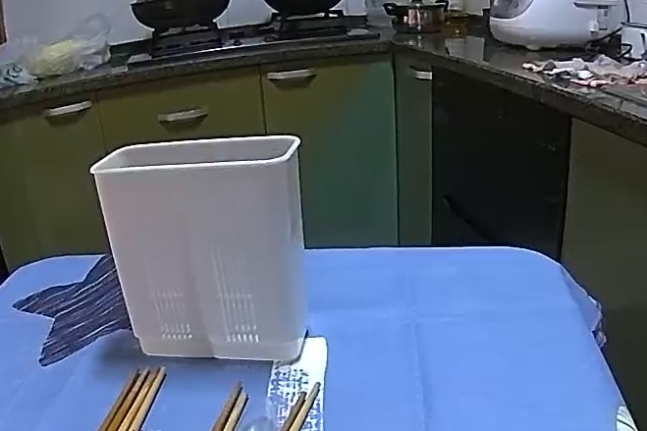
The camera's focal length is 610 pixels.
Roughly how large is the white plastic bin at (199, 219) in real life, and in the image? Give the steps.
True span ≈ 16.5 cm
Edge pixels: (195, 141), (203, 356)
Span in the image = √((203 − 195)² + (356 − 141)²) = 215 px
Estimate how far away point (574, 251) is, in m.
1.04
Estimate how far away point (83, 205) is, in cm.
167.3
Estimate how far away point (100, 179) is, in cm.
39.2
